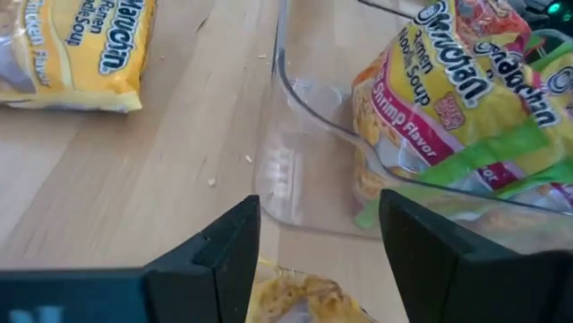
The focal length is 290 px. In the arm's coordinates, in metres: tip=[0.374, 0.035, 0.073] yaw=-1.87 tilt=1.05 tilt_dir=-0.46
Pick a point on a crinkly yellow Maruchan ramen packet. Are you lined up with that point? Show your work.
Crinkly yellow Maruchan ramen packet: at (74, 41)
Where the gripper would land if it went straight down: (267, 275)
Offset right in the picture ≈ -0.138 m
Offset up in the picture ≈ 0.116 m
Picture right, in the arm's axes = (cos(yaw), sin(yaw)) = (cos(-1.87), sin(-1.87)) = (-0.295, -0.956)
Picture up, in the arm's axes = (-sin(yaw), cos(yaw)) = (0.956, -0.295)
Move = offset right × picture right + offset up × picture up = -0.138 × (-0.295, -0.956) + 0.116 × (0.956, -0.295) = (0.152, 0.098) m
Goal = tip + move = (0.374, 0.035) + (0.152, 0.098) = (0.526, 0.133) m
Length of the move = √(0.152² + 0.098²) = 0.181 m
Lined up (within 0.02 m)? 0.181 ≥ 0.02, so no
